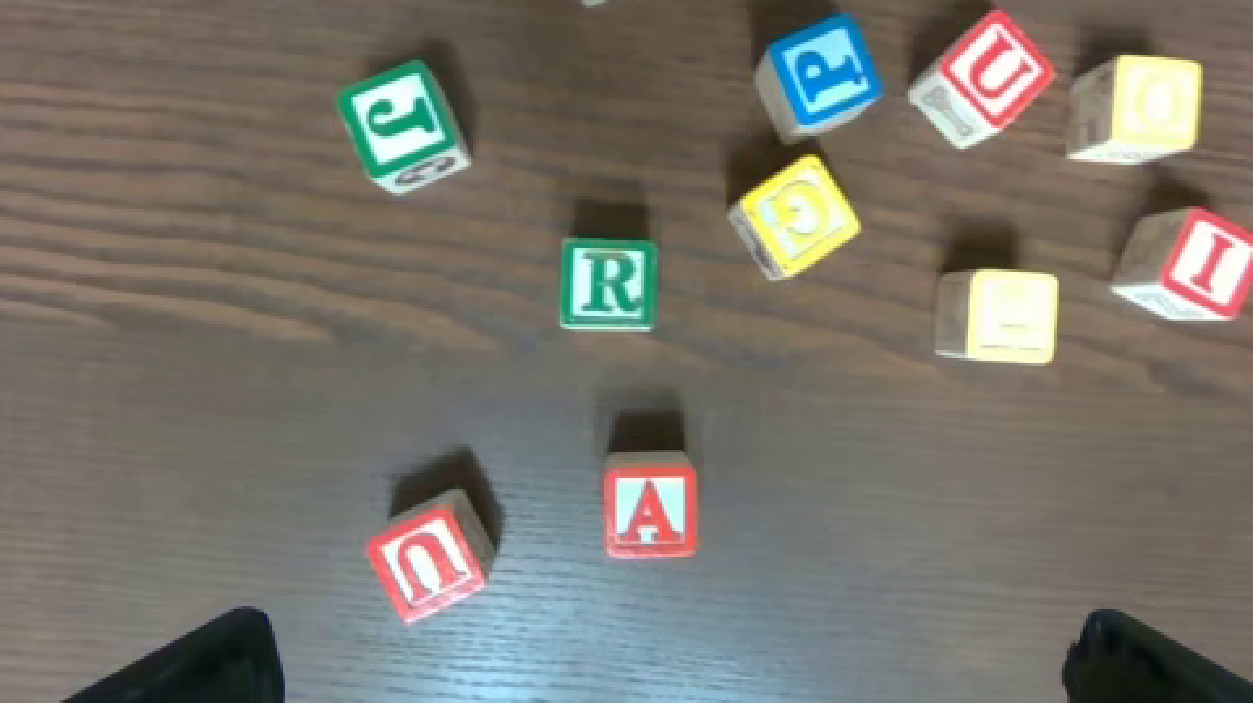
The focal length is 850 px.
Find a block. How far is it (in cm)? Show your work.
Location: (990, 74)
Edge pixels: (950, 47), (1013, 117)
Apparent size = √((1013 − 950)² + (117 − 47)²) = 94 px
Physical size ≈ 3.1 cm
Distance = focal length × physical size / apparent size = 850 × 3.1 / 94 = 28.0 cm
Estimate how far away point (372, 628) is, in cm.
30.3
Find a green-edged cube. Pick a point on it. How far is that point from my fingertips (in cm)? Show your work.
Where the fingertips would meet: pixel (659, 659), depth ≈ 9.5 cm
Green-edged cube: pixel (605, 304), depth ≈ 27.4 cm
Forward = object depth − fingertip depth = 27.4 − 9.5 = 17.9 cm
Right of the fingertips ≈ -1.9 cm
Down from the fingertips ≈ -5.1 cm
Distance = √(forward² + right² + down²) = √(17.9² + (-1.9)² + (-5.1)²) = 18.7 cm
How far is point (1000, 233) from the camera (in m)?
0.31
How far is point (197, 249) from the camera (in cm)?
29.3
